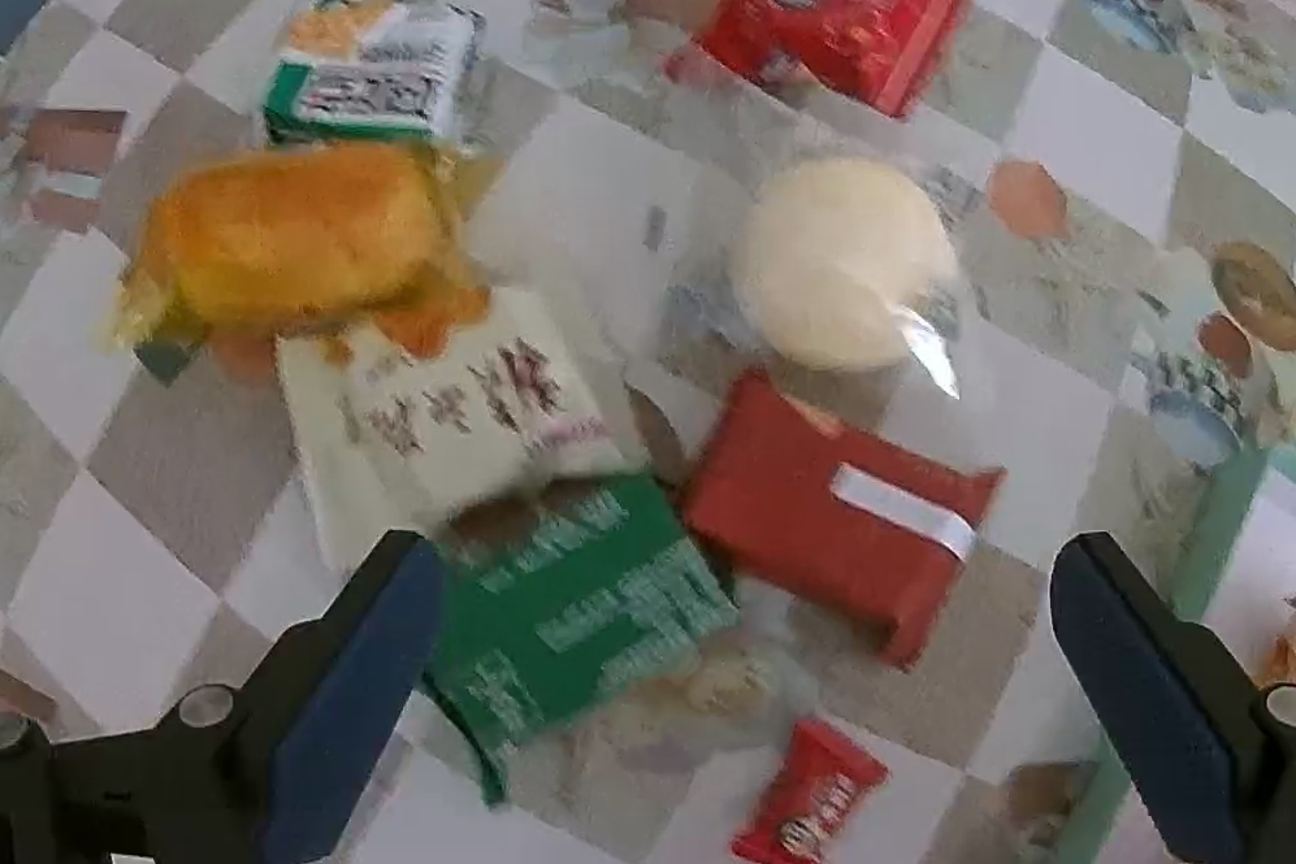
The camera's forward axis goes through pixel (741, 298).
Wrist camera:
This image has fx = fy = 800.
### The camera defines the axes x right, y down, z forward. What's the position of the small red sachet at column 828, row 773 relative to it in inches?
(0.8, 4.4, 6.9)

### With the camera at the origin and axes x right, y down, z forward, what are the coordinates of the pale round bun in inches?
(1.0, -0.7, 7.7)

